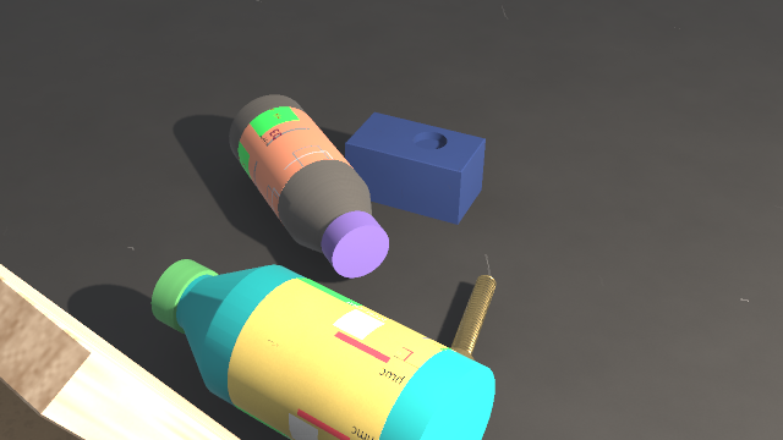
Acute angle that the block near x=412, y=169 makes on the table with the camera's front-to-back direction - 67 deg
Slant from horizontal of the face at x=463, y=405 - 90 deg
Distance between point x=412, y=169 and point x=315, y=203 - 68 millimetres
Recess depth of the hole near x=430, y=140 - 5 millimetres
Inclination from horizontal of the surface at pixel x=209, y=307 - 47 deg
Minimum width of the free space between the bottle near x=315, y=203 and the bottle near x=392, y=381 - 37 millimetres
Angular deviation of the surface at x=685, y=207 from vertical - 90 deg
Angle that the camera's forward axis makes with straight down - 54 deg
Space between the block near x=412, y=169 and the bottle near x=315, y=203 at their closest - 4 millimetres
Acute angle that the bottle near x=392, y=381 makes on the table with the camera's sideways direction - 36 deg
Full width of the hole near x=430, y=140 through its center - 18 millimetres
